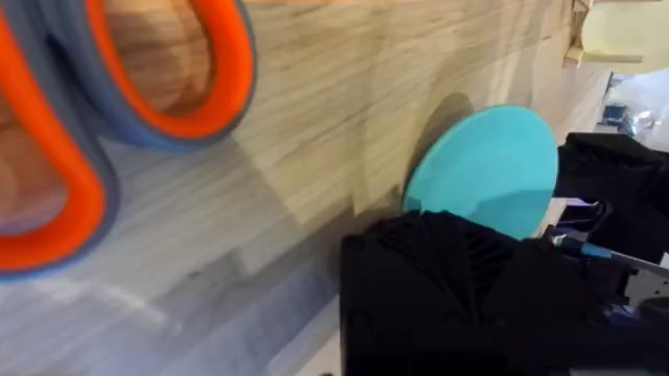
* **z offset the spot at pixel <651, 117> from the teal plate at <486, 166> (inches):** 80.8
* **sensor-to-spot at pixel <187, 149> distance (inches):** 3.3
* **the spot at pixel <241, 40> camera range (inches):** 3.4
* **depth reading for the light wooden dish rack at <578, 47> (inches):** 17.2
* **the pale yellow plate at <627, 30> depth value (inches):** 15.9
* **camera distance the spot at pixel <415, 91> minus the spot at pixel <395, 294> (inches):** 1.7
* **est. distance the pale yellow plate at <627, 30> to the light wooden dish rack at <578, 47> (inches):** 1.8
